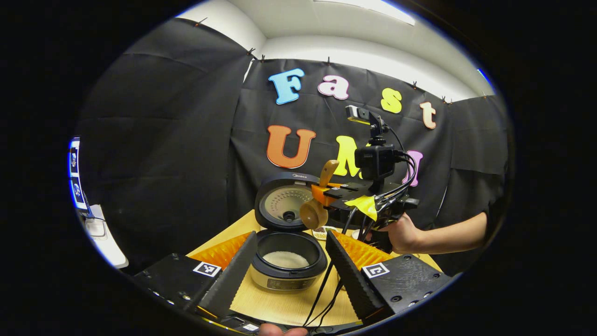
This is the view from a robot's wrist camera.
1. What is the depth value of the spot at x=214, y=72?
Looks like 61.2cm.
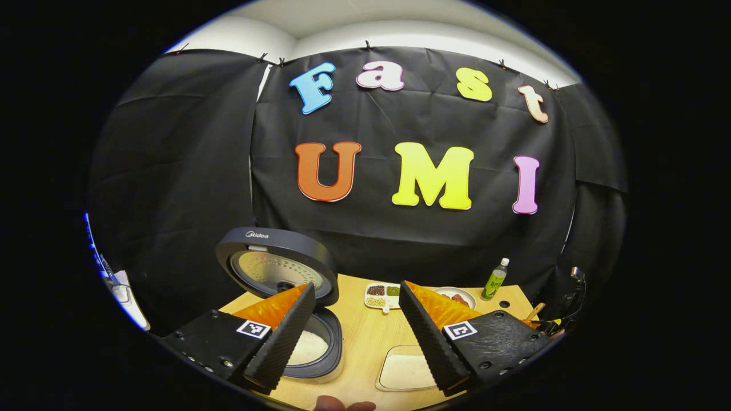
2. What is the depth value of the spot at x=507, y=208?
Looks like 61.6cm.
